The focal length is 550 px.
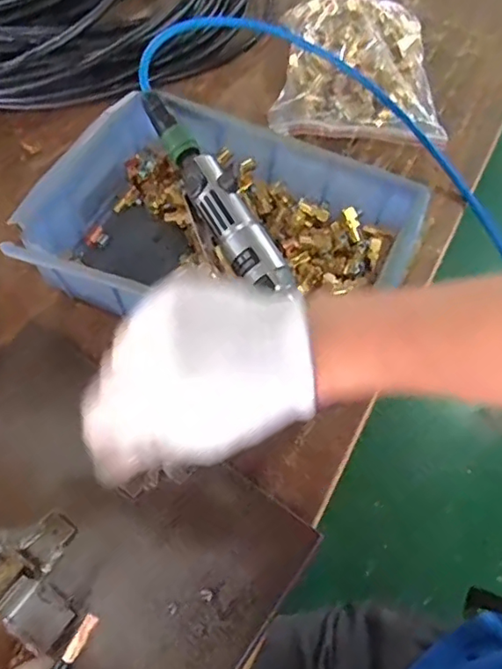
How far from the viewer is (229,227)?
18.58 inches

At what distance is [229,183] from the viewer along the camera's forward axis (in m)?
0.473

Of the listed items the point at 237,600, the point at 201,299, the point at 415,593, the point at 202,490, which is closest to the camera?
the point at 201,299

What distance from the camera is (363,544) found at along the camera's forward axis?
1.075 metres

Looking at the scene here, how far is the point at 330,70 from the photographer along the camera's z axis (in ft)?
2.113

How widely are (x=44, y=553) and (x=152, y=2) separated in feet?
2.307

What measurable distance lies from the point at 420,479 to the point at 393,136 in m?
0.790

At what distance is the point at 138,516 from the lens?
1.299ft

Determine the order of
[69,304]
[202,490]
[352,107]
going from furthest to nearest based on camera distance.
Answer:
[352,107] → [69,304] → [202,490]

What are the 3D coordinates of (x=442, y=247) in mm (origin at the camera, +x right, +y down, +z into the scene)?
(194, -88, 563)

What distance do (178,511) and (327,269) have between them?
0.832 ft

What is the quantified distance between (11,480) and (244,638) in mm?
200

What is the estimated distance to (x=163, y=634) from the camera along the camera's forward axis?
0.356 meters

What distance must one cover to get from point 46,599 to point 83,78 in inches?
21.32

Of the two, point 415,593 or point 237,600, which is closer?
point 237,600

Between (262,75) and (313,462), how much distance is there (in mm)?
471

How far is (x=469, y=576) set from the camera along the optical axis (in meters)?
1.110

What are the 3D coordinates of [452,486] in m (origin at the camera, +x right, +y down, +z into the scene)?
(0.432, 0.327, 1.174)

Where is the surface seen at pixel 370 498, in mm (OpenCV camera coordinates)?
(247, 340, 1129)

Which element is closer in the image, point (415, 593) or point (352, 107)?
point (352, 107)

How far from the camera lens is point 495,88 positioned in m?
0.732

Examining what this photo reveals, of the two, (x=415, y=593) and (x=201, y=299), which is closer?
(x=201, y=299)

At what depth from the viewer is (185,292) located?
0.328 metres
